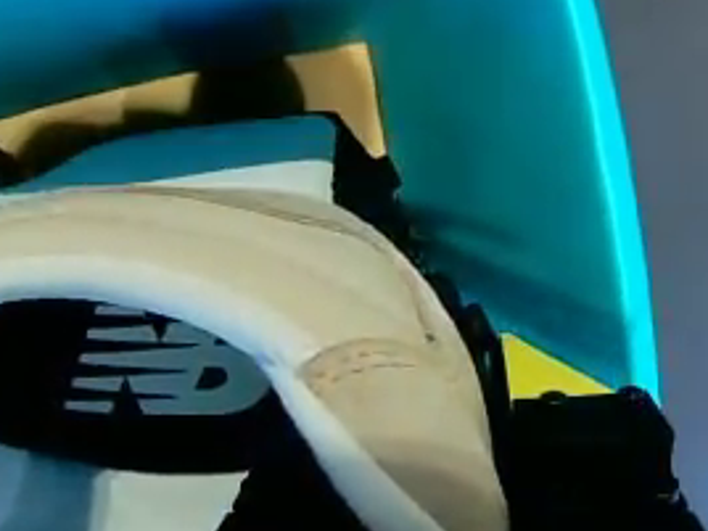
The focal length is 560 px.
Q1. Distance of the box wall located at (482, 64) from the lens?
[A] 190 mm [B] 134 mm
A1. [B]

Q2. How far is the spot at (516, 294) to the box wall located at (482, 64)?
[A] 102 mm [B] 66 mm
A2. [B]

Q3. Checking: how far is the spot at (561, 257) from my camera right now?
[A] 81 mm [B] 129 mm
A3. [B]

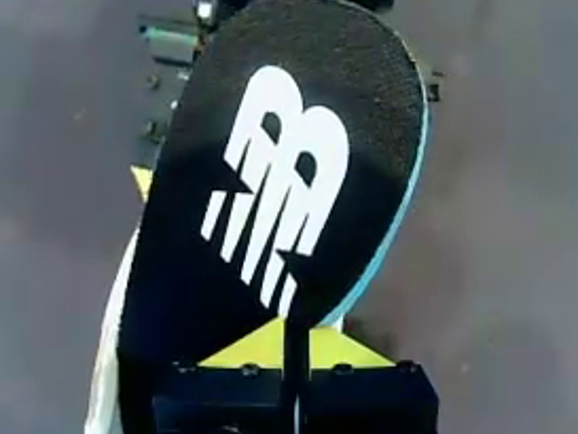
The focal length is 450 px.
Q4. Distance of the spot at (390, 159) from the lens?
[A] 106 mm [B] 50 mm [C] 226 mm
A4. [A]

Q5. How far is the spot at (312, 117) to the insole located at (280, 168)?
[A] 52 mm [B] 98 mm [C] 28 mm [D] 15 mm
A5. [D]

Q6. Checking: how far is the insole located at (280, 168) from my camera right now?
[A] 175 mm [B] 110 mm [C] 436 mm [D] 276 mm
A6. [B]

